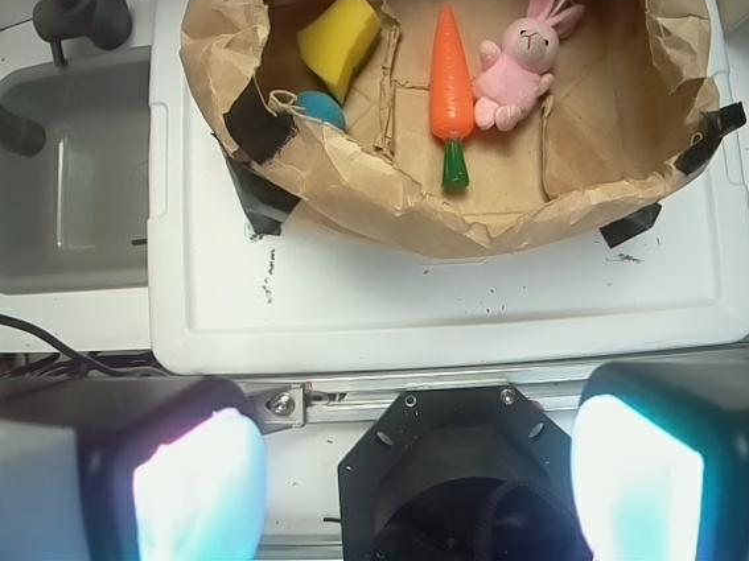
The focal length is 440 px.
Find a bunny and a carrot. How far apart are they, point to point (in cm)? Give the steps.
Bunny: pixel (522, 64), depth ≈ 26.6 cm
Carrot: pixel (451, 73), depth ≈ 27.9 cm
Gap in the image plane ≈ 4.3 cm
Depth gap = 27.9 - 26.6 = 1.3 cm
Total distance = √(gap in the image plane² + depth gap²) = √(4.3² + 1.3²) = 4.5 cm
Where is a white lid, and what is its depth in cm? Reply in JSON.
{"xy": [463, 289], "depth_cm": 28.5}
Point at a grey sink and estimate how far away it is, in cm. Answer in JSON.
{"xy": [66, 192], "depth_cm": 33.6}
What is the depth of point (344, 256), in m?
0.289
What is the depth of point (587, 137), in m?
0.292
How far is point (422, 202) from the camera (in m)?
0.166
